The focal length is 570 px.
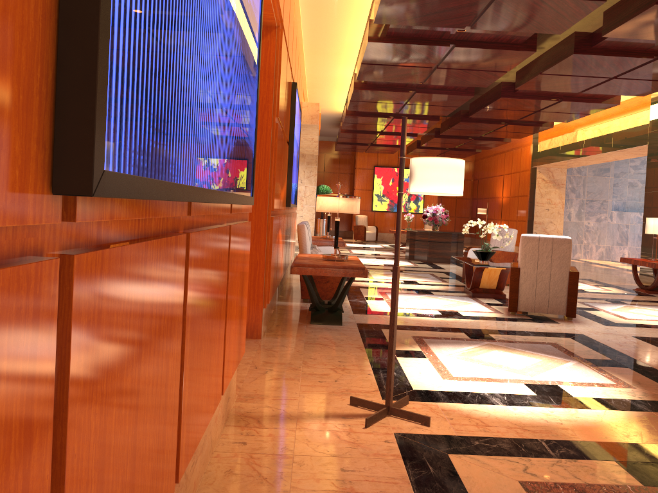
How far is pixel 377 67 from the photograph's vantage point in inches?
334

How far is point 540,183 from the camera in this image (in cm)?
1723

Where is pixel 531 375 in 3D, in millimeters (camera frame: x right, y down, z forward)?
(1474, 1102, 4140)

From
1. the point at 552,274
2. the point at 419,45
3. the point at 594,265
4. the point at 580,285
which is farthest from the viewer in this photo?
the point at 594,265

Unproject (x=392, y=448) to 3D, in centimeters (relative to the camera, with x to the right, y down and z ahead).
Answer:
(30, 108, 273)

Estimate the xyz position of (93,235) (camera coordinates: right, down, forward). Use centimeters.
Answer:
(-42, 2, 100)

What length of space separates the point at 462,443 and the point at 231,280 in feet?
4.64

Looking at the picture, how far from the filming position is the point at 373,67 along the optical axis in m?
8.53

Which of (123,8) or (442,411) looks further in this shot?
(442,411)

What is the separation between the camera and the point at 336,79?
13397 millimetres

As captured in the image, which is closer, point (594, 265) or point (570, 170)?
point (594, 265)

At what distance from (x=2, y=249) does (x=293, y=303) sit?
6.06 m

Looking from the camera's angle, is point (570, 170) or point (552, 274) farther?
point (570, 170)

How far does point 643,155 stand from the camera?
13.1 meters

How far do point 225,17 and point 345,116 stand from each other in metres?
11.5

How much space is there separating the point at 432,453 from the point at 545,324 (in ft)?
13.0

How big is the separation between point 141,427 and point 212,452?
4.65 feet

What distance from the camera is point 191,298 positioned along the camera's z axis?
173cm

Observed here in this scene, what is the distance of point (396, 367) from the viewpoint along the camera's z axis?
13.6 ft

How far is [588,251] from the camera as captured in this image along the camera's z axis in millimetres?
17467

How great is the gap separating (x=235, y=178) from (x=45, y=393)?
1.43m

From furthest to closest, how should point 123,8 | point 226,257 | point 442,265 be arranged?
point 442,265
point 226,257
point 123,8

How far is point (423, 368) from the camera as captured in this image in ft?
13.6
